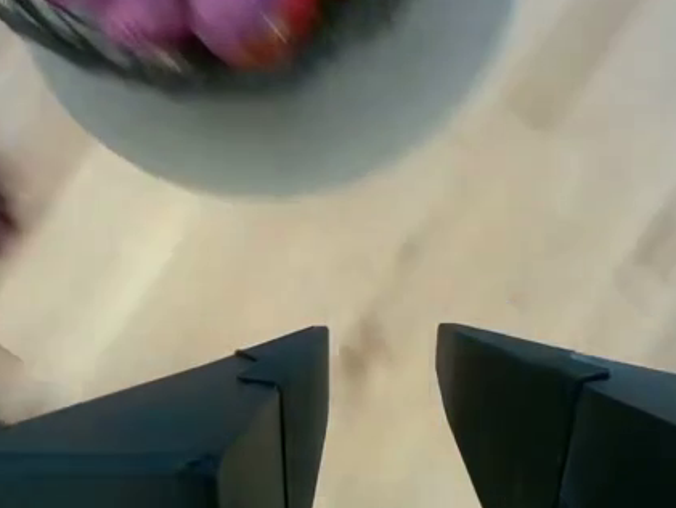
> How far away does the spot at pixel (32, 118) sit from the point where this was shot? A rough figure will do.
38cm
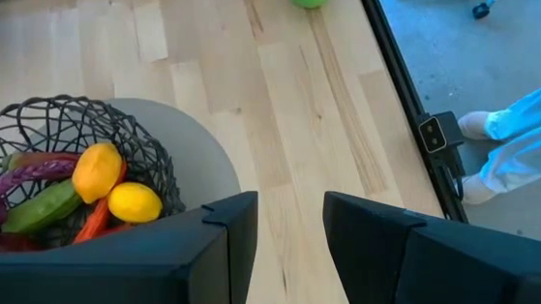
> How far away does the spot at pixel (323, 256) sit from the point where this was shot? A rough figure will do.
41cm
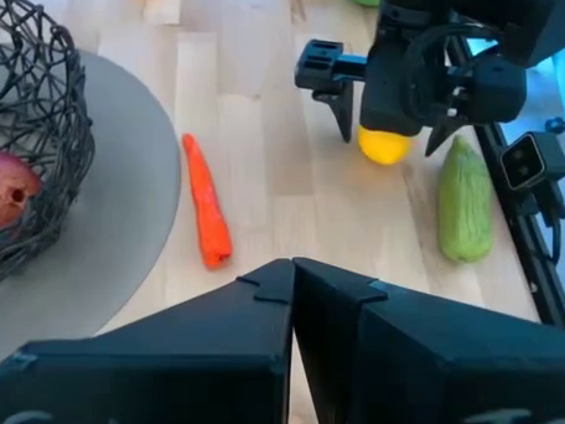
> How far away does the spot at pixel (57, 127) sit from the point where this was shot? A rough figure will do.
40cm
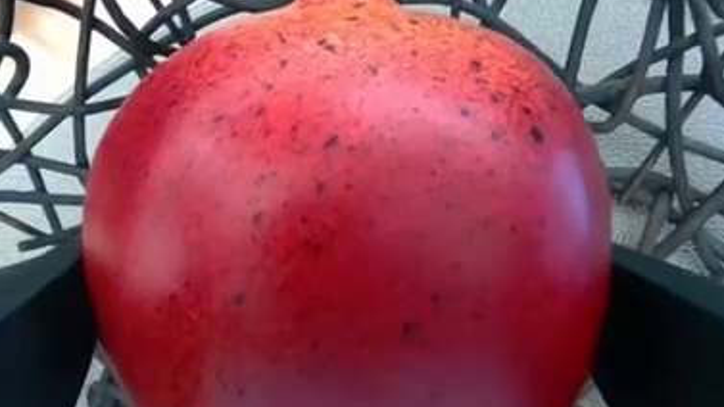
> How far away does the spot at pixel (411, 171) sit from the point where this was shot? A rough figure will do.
7cm
